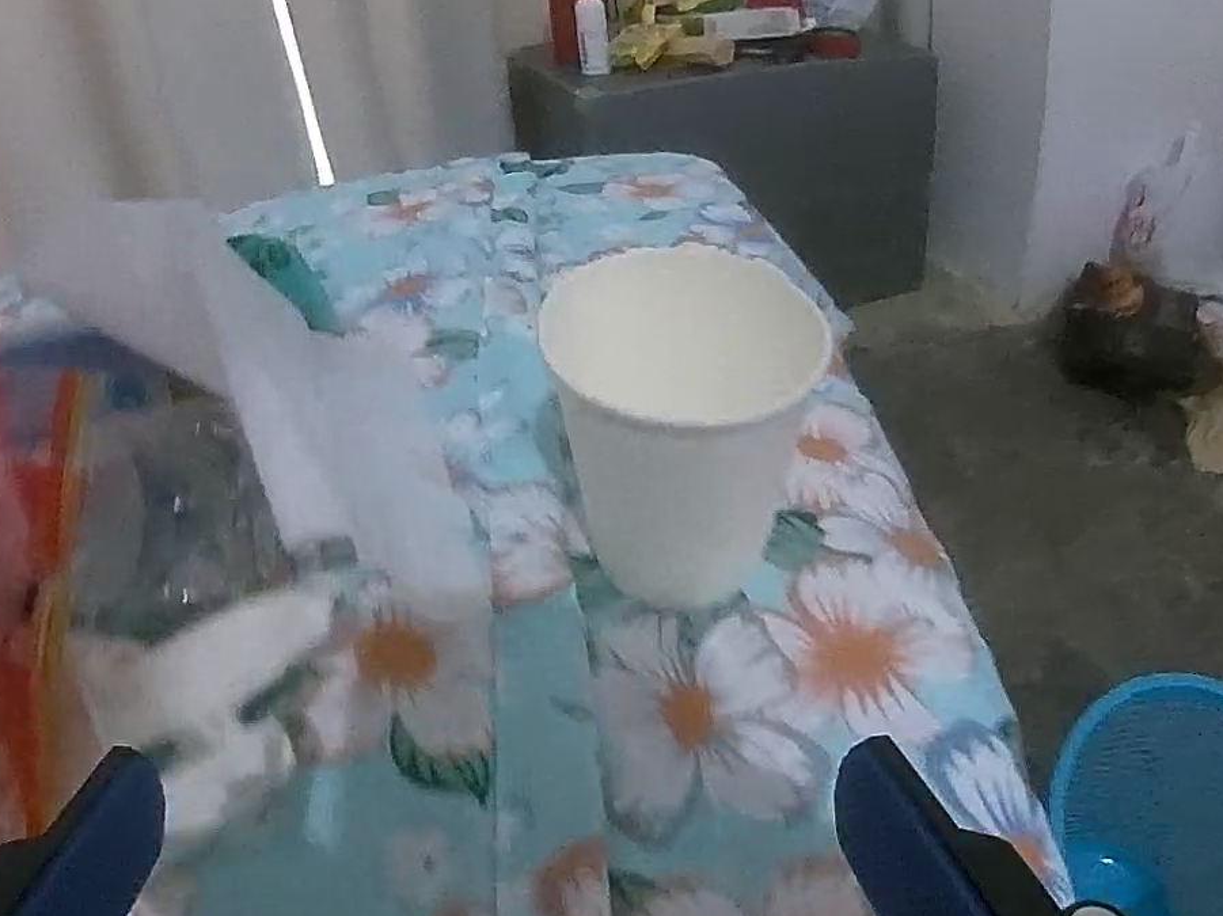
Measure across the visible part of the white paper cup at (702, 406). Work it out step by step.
Real size ≈ 9.3 cm
Edge pixels: (663, 248), (746, 577)
Size in the image = sqrt((746 - 663)^2 + (577 - 248)^2) = 339 px
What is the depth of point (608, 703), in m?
0.214
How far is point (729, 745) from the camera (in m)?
0.198
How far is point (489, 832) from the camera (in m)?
0.186
